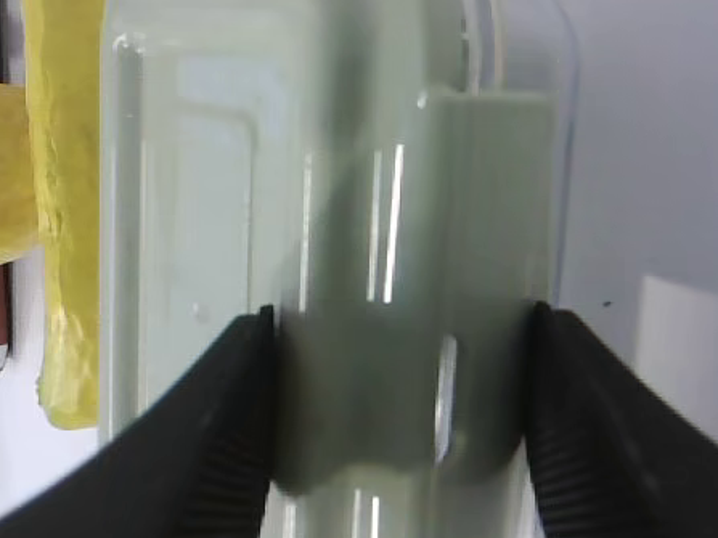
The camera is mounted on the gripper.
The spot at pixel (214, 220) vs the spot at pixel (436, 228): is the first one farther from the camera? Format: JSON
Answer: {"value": true}
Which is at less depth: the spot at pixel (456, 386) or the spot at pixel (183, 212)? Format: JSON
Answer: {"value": "spot at pixel (456, 386)"}
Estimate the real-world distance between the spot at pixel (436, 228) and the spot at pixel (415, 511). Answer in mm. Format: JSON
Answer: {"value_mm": 39}
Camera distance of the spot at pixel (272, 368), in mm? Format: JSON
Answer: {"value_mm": 111}
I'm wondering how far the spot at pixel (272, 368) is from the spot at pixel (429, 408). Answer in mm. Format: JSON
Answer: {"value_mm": 22}
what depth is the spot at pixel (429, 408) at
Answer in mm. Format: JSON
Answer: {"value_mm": 106}
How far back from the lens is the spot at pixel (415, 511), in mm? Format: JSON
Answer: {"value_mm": 110}
